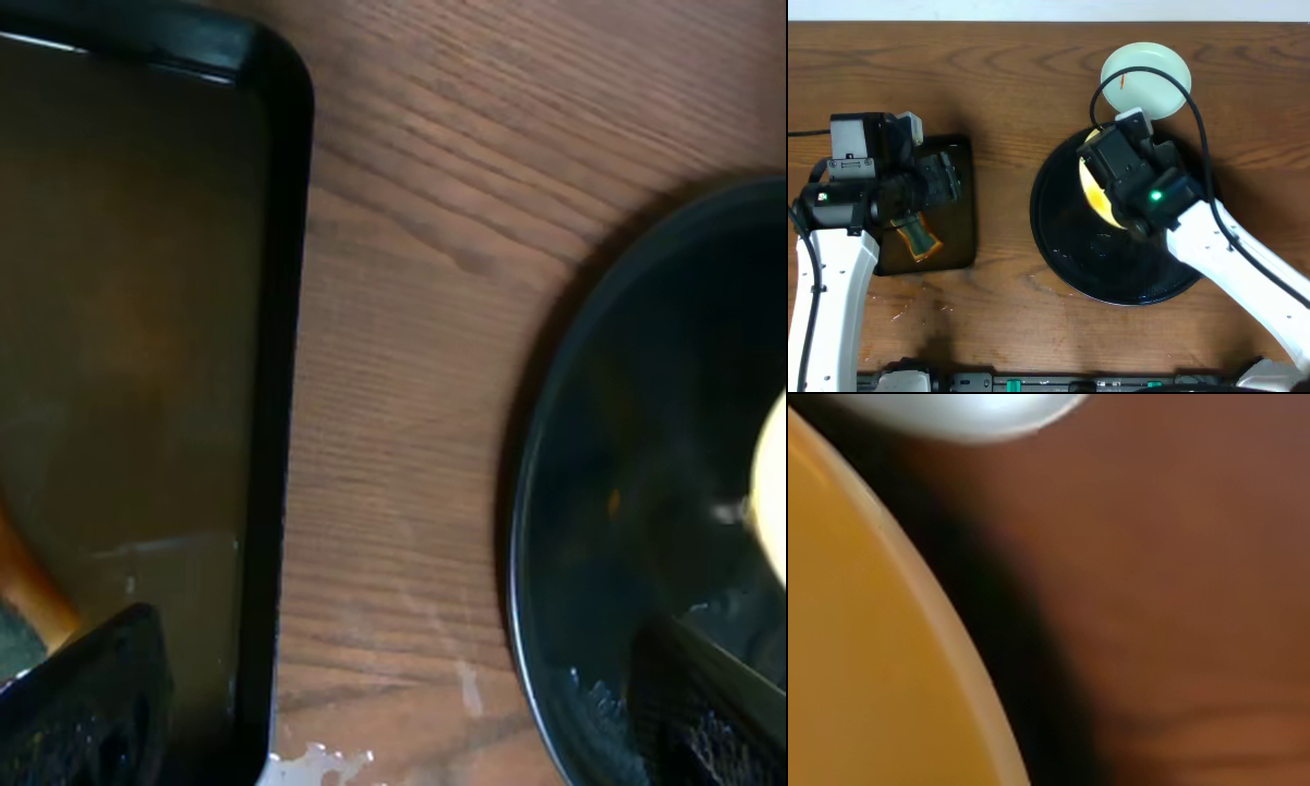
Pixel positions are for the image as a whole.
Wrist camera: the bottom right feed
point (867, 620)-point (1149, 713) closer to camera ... Point (867, 620)
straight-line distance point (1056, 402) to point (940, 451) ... 2.2 in
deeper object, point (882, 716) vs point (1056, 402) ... Point (1056, 402)
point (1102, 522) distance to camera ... 14.1 in
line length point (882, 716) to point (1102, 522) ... 10.1 in
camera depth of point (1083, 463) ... 14.1 in
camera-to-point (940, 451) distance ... 12.5 in
